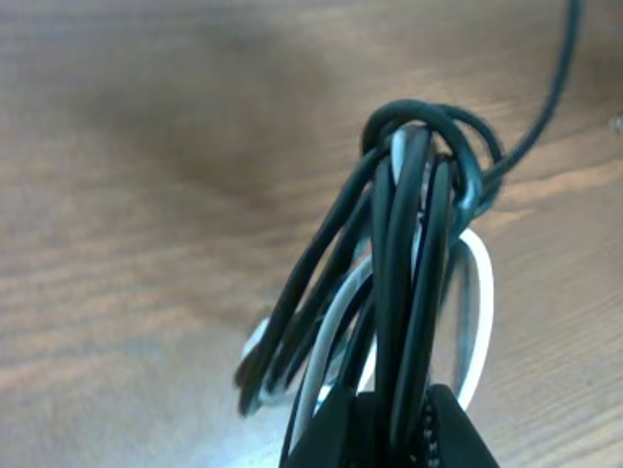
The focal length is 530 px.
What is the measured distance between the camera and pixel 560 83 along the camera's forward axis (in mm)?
398

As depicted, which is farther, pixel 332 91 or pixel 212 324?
pixel 332 91

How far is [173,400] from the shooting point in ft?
1.040

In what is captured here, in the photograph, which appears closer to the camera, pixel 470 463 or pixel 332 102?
pixel 470 463

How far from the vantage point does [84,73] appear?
0.346 metres

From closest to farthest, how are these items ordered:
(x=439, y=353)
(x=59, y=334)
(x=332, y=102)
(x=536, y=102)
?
(x=59, y=334)
(x=439, y=353)
(x=332, y=102)
(x=536, y=102)

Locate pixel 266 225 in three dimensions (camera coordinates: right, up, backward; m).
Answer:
(-0.027, 0.005, -0.344)

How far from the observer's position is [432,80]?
1.251 feet

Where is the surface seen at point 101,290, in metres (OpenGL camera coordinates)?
(-0.119, -0.032, -0.323)

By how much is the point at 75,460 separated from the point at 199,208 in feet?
0.504

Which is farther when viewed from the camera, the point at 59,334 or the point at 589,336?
the point at 589,336

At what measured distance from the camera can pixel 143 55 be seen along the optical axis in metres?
0.354

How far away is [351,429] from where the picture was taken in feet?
0.256

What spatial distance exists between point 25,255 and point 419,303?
293 millimetres

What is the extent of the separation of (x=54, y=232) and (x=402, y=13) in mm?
277

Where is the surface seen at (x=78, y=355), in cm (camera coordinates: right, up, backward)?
(-12.8, -6.7, -31.5)

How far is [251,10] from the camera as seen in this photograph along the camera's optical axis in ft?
1.217

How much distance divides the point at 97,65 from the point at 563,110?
0.335 m

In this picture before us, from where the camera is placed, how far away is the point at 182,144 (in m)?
0.346

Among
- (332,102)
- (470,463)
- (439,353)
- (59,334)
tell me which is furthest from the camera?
(332,102)

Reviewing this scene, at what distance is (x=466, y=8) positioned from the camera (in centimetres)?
39.8

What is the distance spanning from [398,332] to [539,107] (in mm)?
363

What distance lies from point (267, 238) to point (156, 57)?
137 mm
